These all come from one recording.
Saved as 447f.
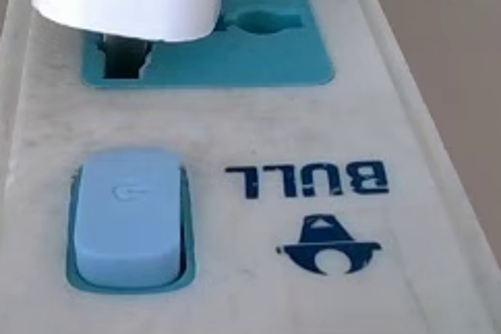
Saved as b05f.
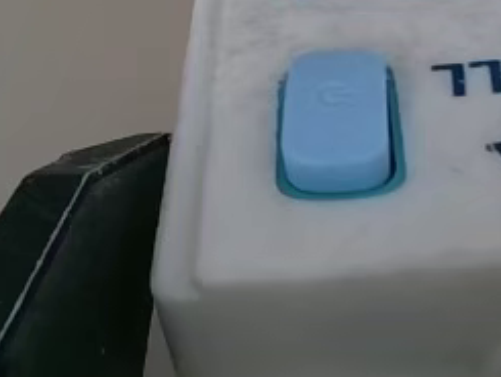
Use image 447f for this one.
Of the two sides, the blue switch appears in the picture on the left.
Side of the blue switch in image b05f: right.
